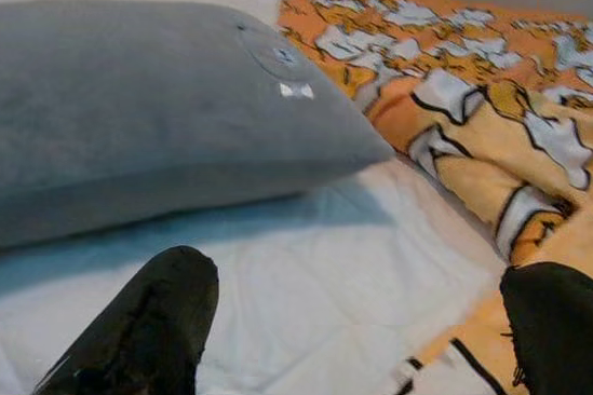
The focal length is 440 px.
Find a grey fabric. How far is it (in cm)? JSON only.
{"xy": [129, 111], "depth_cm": 28.6}
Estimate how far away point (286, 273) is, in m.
0.350
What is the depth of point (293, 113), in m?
0.329
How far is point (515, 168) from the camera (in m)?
0.391
